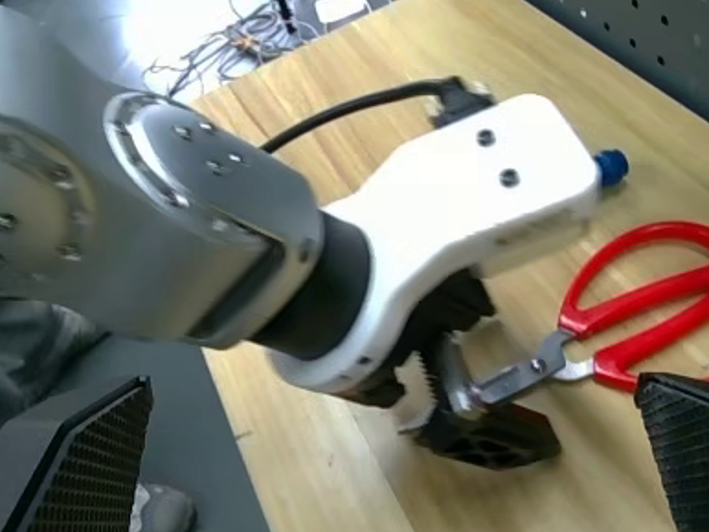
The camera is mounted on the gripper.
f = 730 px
[request] Need depth of the point at x=480, y=380 from the camera. Report lengths in mm.
[reply] 323 mm
[request] Which is farther away in this picture, the point at x=37, y=382 or the point at x=469, y=151?
[reply] the point at x=37, y=382
[request] Which is the far one, the point at x=270, y=68 or the point at x=667, y=112?
[reply] the point at x=270, y=68
[request] depth of the point at x=348, y=465
Report lengths in mm.
[reply] 309 mm
[request] How far from the camera would you say the point at x=353, y=347 is in mm?
[reply] 229 mm
[request] How much distance lies between the point at x=37, y=382 and the point at x=348, y=465, point to point in mm?
[reply] 1065 mm
[request] dist the point at x=270, y=68 to the point at x=480, y=380 in mm?
[reply] 323 mm
